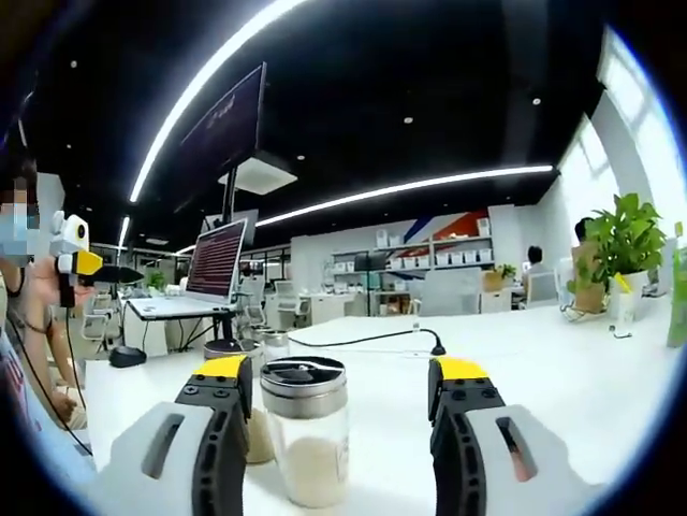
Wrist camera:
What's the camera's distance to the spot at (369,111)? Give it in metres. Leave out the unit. 2.19
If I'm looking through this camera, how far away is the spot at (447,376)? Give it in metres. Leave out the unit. 0.08
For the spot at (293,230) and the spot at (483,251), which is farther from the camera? spot at (293,230)
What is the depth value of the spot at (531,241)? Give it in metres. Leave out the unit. 3.50
